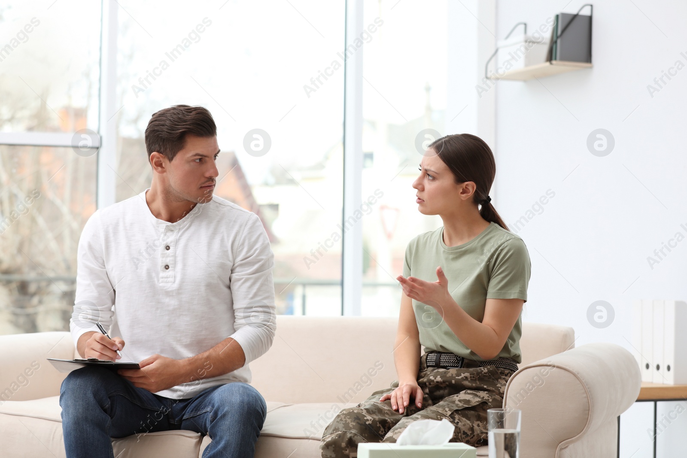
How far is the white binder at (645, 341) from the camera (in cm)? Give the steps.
Endpoints: (646, 299), (646, 382)
Real span ≈ 26.8 cm
Apparent span = 382 - 299 = 83 px
Focal length ≈ 1970 px
Depth = focal length * real span / apparent span = 1970 * 26.8 / 83 = 636.1 cm
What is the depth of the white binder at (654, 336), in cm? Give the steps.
Endpoints: (653, 300), (652, 382)
Real span ≈ 26.5 cm
Apparent span = sqrt((653 - 652)^2 + (382 - 300)^2) = 82 px
Depth = focal length * real span / apparent span = 1970 * 26.5 / 82 = 636.6 cm
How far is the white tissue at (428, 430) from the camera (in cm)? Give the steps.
Endpoints: (401, 433), (453, 433)
Real span ≈ 13.5 cm
Apparent span = 453 - 401 = 52 px
Depth = focal length * real span / apparent span = 1970 * 13.5 / 52 = 511.4 cm
